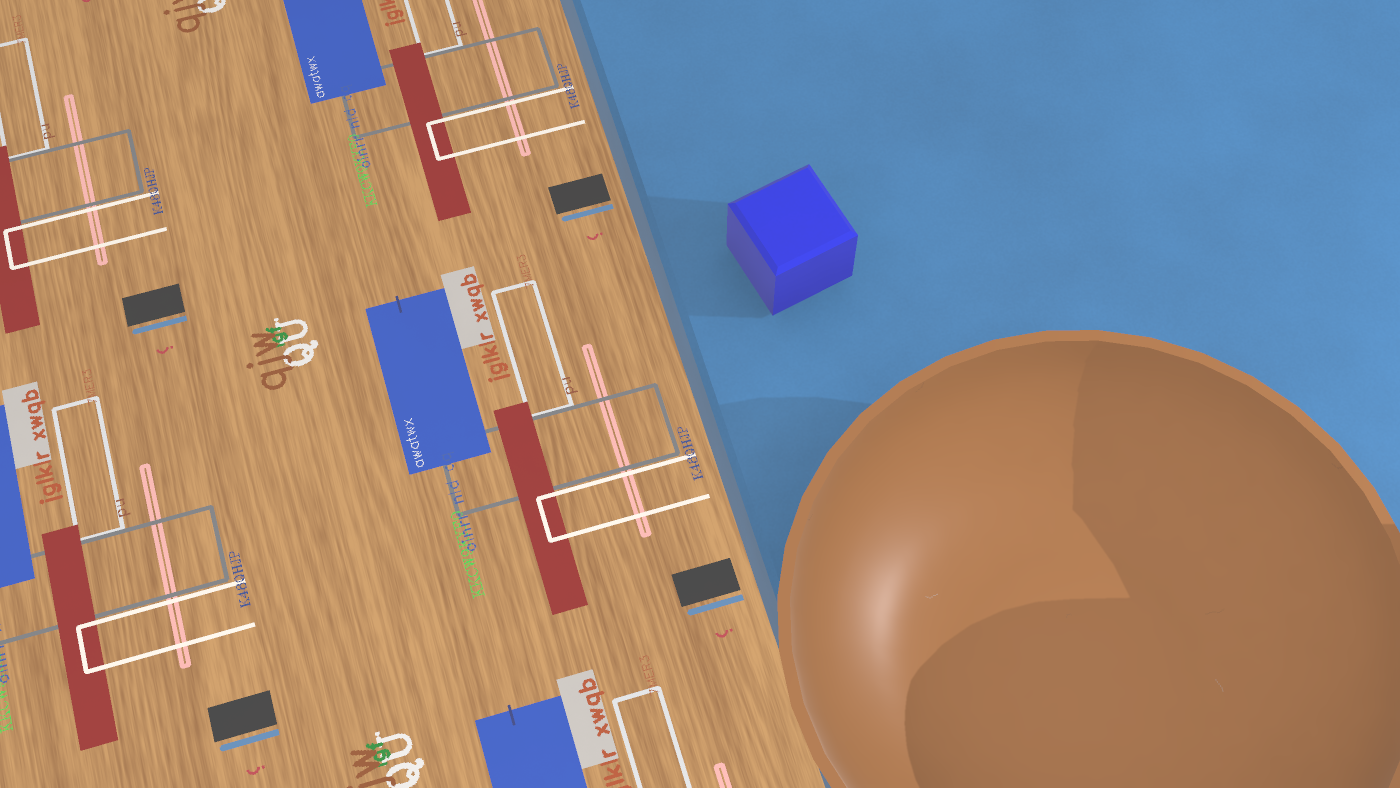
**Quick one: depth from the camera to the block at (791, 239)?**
Approximately 0.54 m.

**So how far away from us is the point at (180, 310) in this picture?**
Approximately 1.31 m.

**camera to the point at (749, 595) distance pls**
Approximately 1.23 m.

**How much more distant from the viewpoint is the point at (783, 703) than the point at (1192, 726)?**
Approximately 0.70 m.

